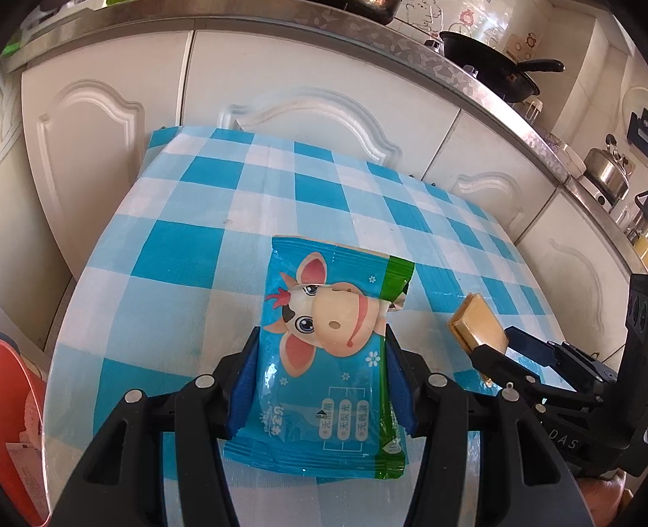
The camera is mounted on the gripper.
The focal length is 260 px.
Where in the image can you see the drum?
Can't see any drum
Depth comparison between the point at column 374, row 261 and the point at column 352, row 97: which is farther?
point at column 352, row 97
blue-and-white checked tablecloth visible? Reply YES or NO.
YES
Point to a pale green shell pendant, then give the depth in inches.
Pale green shell pendant not visible
Please tell me the depth of the point at column 396, row 362 as seen from the camera. Give it in inches. Leave out the unit.
3.6
